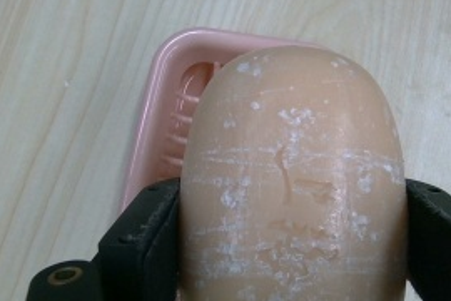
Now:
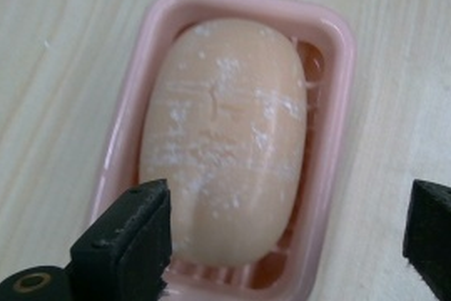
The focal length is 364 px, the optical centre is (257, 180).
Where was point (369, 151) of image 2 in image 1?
hidden
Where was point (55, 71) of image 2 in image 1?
[76, 109]
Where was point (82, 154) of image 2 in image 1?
[106, 189]
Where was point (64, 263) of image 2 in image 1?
hidden
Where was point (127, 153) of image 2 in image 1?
hidden
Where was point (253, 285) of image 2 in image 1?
out of view
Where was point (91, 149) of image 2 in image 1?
[113, 184]
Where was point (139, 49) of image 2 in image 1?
[158, 92]
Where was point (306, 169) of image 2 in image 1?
hidden
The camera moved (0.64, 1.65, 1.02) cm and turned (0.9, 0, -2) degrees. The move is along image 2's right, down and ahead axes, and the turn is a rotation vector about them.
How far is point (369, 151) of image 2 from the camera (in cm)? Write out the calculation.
Match in image 1: hidden, so can't triangulate
Depth by eye ≈ 16.5 cm
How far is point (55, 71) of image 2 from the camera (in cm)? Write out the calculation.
Match in image 1: (76, 109)
Lens distortion: small
With the camera's turn undone = (76, 109) rotated by (-0.9, 0, 2) degrees = (79, 109)
Disparity in y = 109 - 71 = 38 px
Pixels from centre = 109 - 180 = -71 px
Depth = (focal length · move down - pixels from centre · move ahead) / disparity = (364 · 1.65 - (-71) · 1.02) / 38 = (600.6 - (-72.42)) / 38 = 673.02 / 38 = 17.7 cm
